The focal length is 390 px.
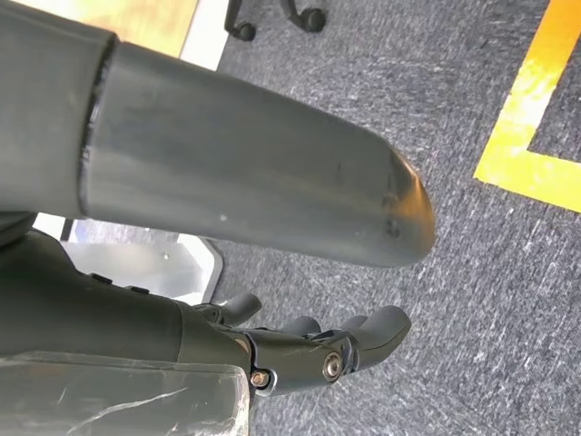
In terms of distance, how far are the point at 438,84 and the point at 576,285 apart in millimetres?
366

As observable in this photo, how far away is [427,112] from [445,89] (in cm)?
4.4

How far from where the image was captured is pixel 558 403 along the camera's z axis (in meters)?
0.441

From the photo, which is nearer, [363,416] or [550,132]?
[550,132]

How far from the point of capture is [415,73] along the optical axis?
673 mm

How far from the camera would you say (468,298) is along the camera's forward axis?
0.542 metres

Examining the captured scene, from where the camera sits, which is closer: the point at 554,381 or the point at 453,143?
the point at 554,381

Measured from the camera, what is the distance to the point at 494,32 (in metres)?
0.575

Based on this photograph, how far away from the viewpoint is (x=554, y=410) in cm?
44.4

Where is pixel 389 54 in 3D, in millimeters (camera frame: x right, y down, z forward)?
(185, -303, 723)

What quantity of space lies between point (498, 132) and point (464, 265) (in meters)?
0.197

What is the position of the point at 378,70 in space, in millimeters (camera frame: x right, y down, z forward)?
(166, -279, 738)

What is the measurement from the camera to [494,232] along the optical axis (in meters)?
0.530

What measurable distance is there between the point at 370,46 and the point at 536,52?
1.037ft

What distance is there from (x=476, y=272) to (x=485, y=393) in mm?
159

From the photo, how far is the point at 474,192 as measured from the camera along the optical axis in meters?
0.561

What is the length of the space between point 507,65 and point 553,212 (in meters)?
0.225

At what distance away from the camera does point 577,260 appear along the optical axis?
45.2cm

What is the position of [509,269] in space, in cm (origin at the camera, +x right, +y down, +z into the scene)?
(29.1, 6.8, 50.7)

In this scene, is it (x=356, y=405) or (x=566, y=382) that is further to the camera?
(x=356, y=405)

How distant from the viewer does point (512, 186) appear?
20.56 inches
